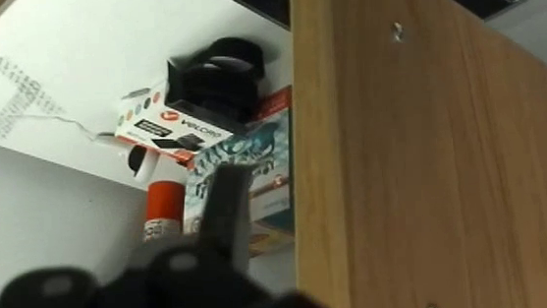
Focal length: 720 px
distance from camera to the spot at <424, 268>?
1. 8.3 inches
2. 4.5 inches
1
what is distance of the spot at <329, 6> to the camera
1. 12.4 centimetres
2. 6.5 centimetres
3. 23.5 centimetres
3
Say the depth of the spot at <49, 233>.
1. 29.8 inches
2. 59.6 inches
2
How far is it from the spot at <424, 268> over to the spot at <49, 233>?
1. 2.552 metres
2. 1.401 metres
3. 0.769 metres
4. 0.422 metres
2
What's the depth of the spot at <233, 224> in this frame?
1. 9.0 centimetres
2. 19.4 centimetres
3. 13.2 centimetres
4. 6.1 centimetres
3
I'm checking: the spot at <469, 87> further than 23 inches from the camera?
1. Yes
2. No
2
